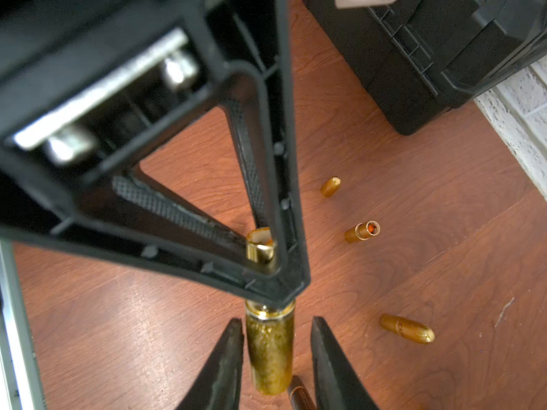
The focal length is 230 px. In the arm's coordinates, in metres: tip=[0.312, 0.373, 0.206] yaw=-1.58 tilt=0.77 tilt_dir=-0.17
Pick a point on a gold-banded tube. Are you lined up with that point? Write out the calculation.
Gold-banded tube: pixel (410, 329)
Spot straight below the gripper: (280, 332)
Offset right in the image ≈ 0.159 m
Offset up in the image ≈ -0.028 m
Image right, in the arm's axes = (cos(yaw), sin(yaw)) = (cos(-1.58), sin(-1.58)) = (-0.009, -1.000)
Image up, in the arm's axes = (-sin(yaw), cos(yaw)) = (1.000, -0.009)
Move = offset right × image right + offset up × image up = 0.159 × (-0.009, -1.000) + (-0.028) × (1.000, -0.009) = (-0.029, -0.159) m
Goal = tip + move = (0.312, 0.373) + (-0.029, -0.159) = (0.283, 0.214) m
Distance to move = √((-0.029)² + (-0.159)²) = 0.162 m
Lined up (within 0.02 m)? 0.162 ≥ 0.02, so no
